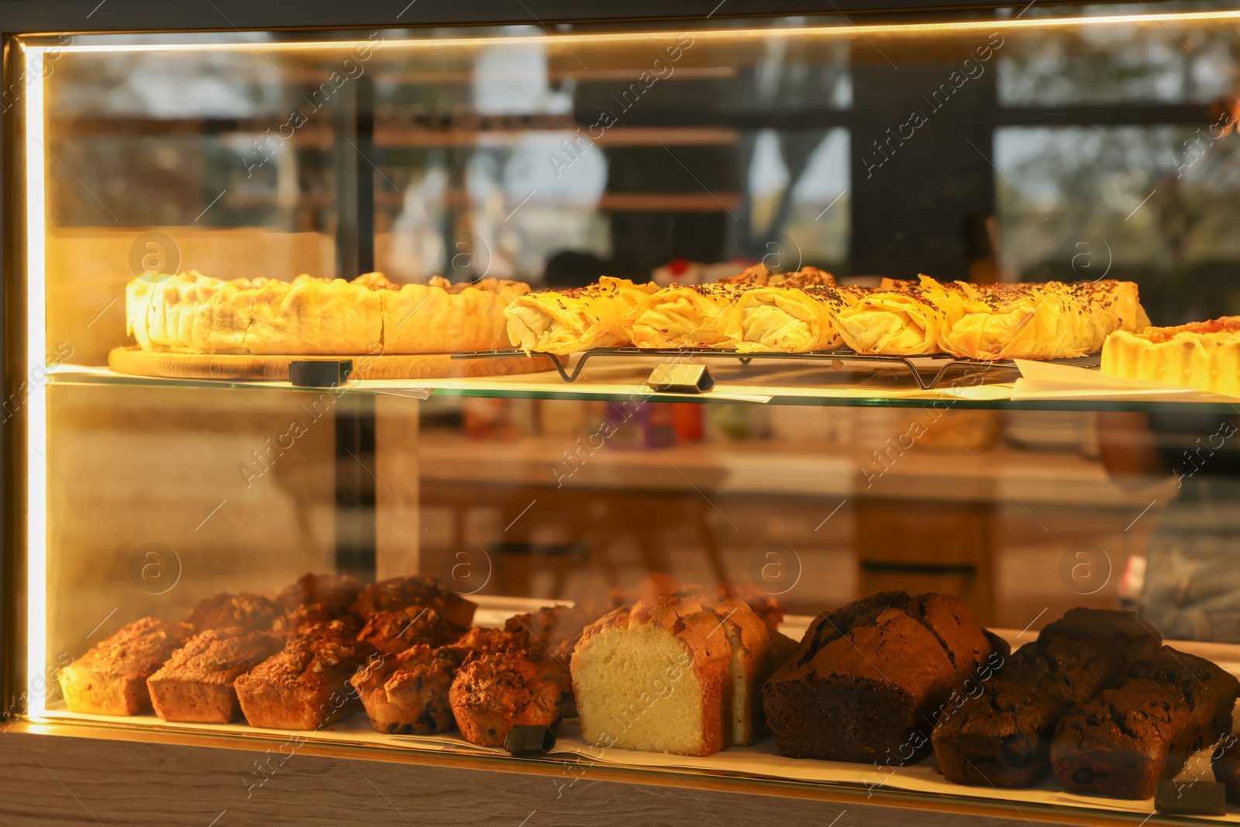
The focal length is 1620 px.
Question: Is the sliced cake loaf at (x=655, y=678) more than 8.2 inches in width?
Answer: No

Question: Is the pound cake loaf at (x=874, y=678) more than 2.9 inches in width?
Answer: Yes

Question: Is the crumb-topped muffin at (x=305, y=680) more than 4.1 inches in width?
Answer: No

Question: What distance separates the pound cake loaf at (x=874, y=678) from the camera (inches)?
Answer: ~37 inches

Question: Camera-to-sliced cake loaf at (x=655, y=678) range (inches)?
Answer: ~38 inches

